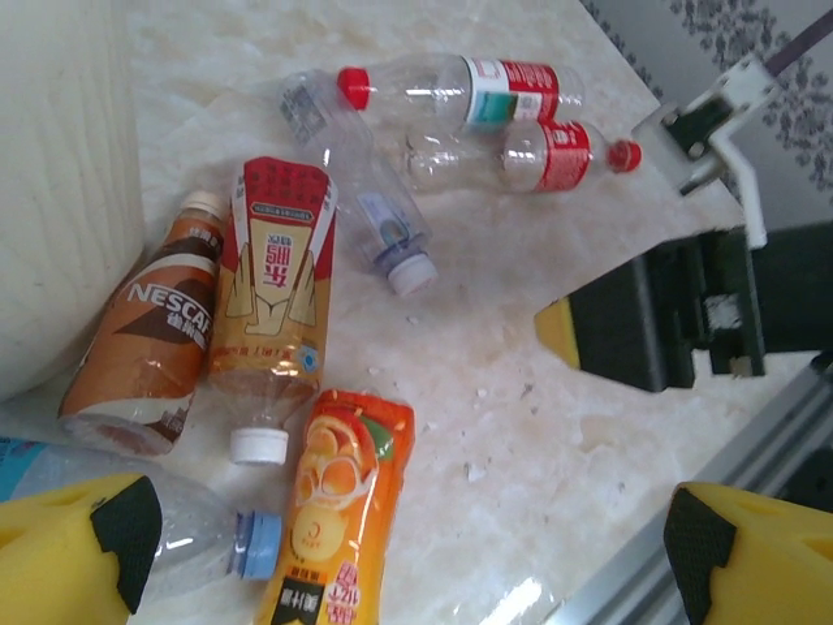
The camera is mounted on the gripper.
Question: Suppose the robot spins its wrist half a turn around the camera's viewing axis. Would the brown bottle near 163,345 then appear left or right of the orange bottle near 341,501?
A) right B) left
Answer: A

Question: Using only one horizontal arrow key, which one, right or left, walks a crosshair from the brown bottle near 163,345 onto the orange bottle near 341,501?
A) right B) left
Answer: A

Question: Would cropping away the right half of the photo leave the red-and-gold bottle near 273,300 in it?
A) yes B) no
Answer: A

